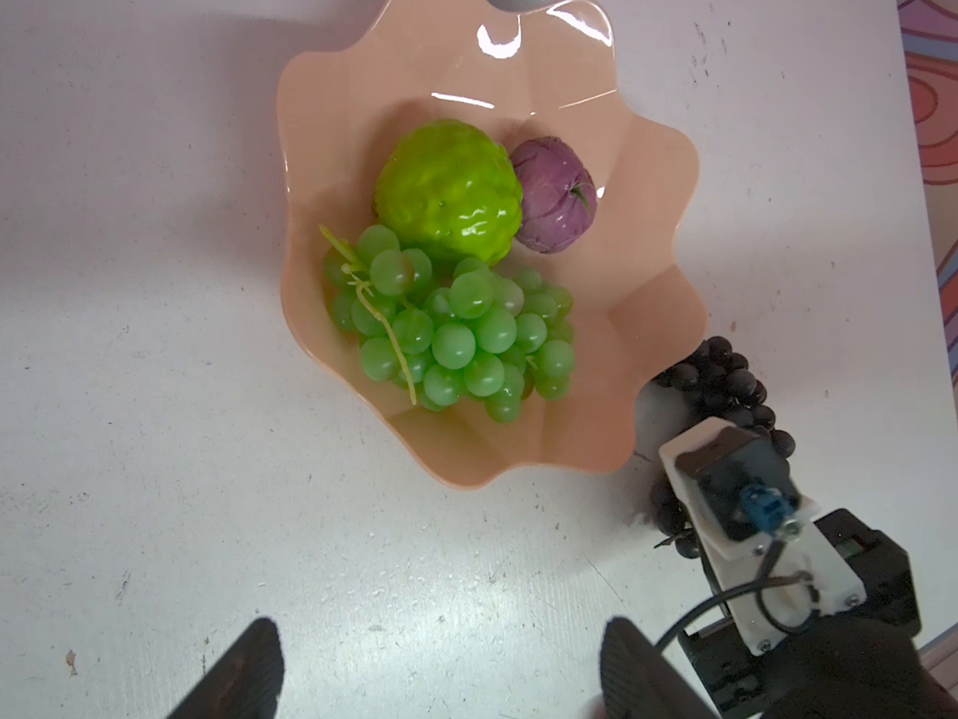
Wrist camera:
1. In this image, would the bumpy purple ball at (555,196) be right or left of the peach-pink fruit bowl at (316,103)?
right
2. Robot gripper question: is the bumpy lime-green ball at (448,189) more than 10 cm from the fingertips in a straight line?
Yes.
